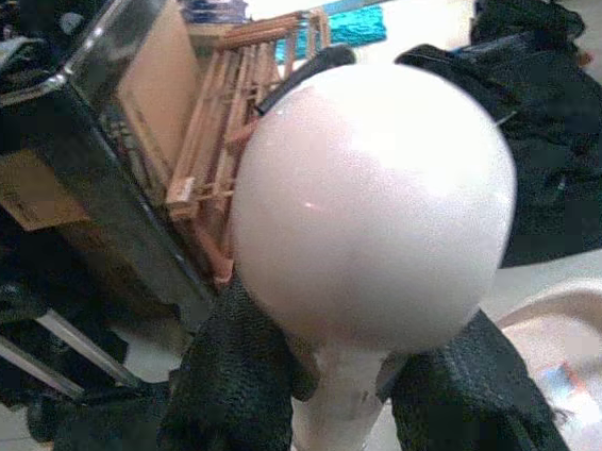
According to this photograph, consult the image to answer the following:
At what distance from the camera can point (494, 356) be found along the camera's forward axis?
0.066 meters

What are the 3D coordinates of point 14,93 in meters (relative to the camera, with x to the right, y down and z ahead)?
(-0.301, -0.139, 0.443)

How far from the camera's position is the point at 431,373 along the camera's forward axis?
0.065m

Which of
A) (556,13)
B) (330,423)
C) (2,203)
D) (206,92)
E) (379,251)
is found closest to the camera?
(379,251)

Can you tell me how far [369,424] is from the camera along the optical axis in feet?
0.304

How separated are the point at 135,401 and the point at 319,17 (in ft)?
2.959

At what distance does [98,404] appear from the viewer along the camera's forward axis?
0.900 meters

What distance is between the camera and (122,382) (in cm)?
85.3

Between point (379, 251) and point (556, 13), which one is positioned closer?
point (379, 251)

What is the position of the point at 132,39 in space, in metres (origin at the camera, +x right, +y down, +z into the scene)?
(-0.255, -0.280, 0.639)

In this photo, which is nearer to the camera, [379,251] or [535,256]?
[379,251]

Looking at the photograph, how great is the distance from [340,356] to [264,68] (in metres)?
0.858

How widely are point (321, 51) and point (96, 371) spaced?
0.784 metres

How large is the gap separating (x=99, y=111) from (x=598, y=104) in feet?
2.988

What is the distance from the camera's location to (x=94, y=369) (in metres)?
0.902

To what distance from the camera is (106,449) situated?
2.784 feet

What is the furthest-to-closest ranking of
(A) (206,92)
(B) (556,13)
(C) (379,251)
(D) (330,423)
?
(B) (556,13) > (A) (206,92) > (D) (330,423) > (C) (379,251)

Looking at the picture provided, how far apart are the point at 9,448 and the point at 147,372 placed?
32.6cm

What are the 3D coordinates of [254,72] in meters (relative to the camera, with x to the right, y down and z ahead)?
(-0.092, -0.301, 0.846)

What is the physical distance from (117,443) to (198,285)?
1.320ft

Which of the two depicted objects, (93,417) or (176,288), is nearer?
(176,288)

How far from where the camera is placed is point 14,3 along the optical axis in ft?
2.327

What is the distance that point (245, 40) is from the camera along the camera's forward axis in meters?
0.923
